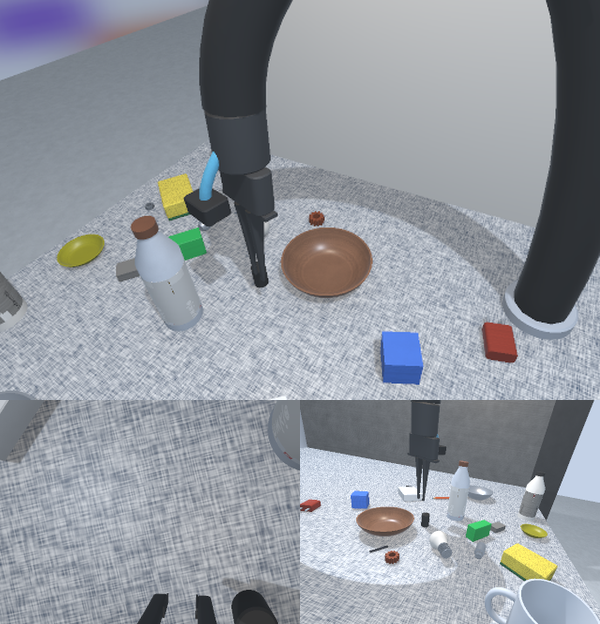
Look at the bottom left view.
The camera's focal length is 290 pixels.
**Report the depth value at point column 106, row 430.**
8.4 inches.

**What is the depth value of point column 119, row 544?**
8.3 inches.

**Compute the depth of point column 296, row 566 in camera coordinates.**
7.2 inches.

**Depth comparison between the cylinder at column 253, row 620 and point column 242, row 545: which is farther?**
Point column 242, row 545.

